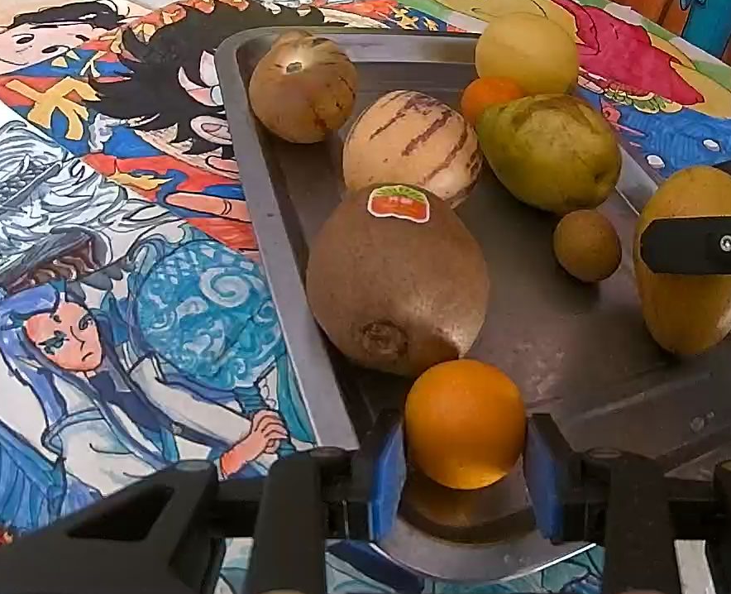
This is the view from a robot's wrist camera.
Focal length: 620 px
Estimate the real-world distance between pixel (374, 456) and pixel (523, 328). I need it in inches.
5

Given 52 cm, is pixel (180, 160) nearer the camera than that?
Yep

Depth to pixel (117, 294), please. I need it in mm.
191

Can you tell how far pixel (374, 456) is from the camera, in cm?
11

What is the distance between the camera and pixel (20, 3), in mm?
329

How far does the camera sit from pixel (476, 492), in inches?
6

